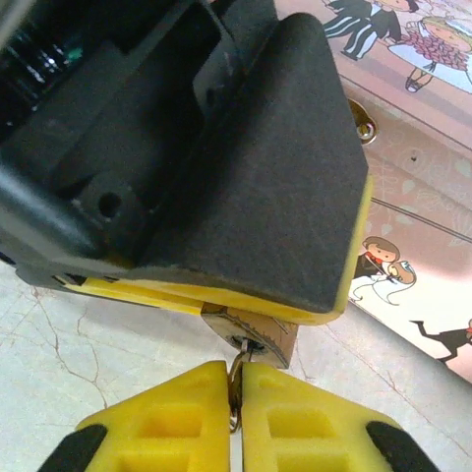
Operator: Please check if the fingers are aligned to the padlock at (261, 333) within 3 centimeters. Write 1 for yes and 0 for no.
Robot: 1
